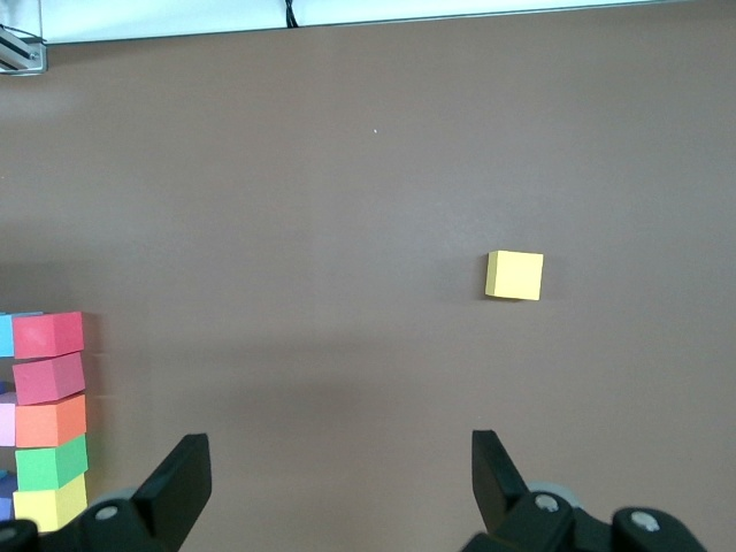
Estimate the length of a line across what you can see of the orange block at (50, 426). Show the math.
Actual size ≈ 6.5 cm
Endpoints: (46, 403), (55, 447)
Size in pixels = √((55 - 46)² + (447 - 403)²) = 45 px
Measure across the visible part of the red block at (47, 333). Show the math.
Actual size ≈ 5.7 cm
Endpoints: (46, 315), (50, 355)
Size in pixels = √((50 - 46)² + (355 - 315)²) = 40 px
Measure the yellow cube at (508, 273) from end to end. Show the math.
Actual size ≈ 6.9 cm
Endpoints: (488, 272), (541, 277)
Size in pixels = √((541 - 488)² + (277 - 272)²) = 53 px
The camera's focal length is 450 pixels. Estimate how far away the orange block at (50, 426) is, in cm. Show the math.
Depth = focal length · actual size / size in pixels = 450 · 6.5 / 45 = 65.0 cm
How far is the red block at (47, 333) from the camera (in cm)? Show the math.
Depth = focal length · actual size / size in pixels = 450 · 5.7 / 40 = 64.1 cm
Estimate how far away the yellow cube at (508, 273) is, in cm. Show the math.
Depth = focal length · actual size / size in pixels = 450 · 6.9 / 53 = 58.6 cm
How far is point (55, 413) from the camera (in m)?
0.632
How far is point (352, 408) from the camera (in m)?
0.670
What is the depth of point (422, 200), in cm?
66.0
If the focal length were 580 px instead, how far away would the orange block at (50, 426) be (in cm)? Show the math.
Depth = focal length · actual size / size in pixels = 580 · 6.5 / 45 = 83.8 cm
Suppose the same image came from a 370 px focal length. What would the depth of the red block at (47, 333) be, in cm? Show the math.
Depth = focal length · actual size / size in pixels = 370 · 5.7 / 40 = 52.7 cm
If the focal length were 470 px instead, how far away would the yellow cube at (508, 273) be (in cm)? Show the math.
Depth = focal length · actual size / size in pixels = 470 · 6.9 / 53 = 61.2 cm
